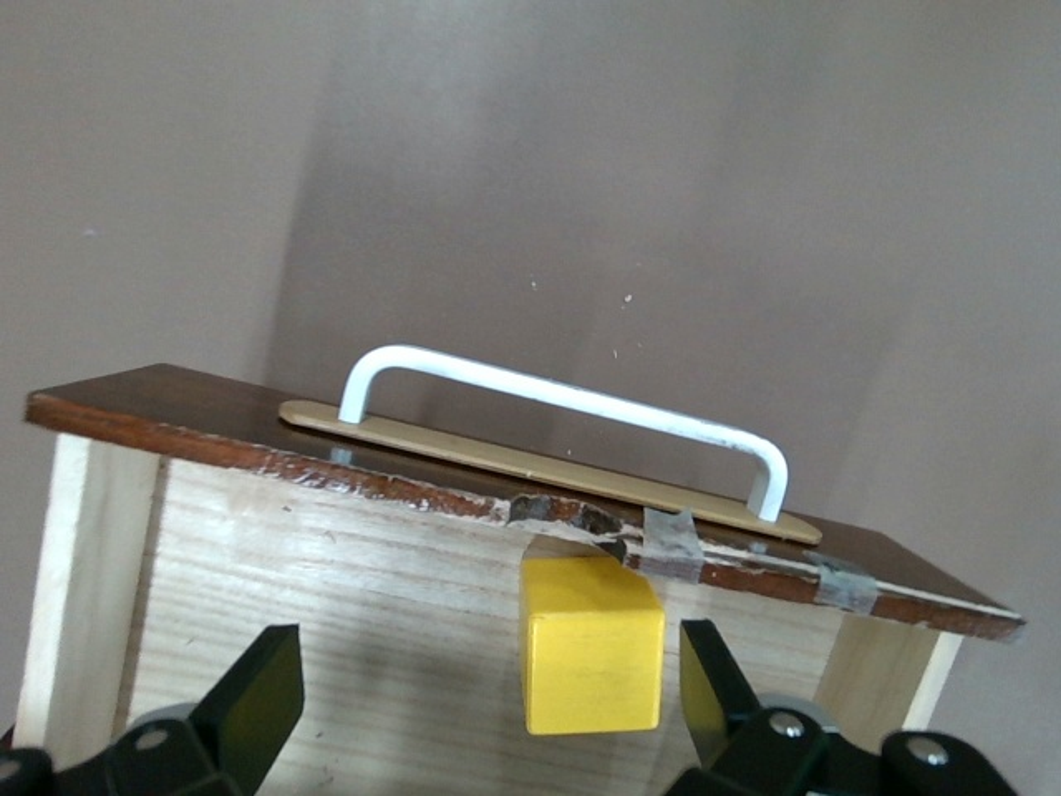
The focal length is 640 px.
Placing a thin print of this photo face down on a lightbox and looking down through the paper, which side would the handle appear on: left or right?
left
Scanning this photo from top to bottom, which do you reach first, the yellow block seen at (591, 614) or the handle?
the handle
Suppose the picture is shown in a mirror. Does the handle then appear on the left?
yes
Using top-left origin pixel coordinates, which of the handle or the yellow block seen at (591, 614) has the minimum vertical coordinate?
the handle
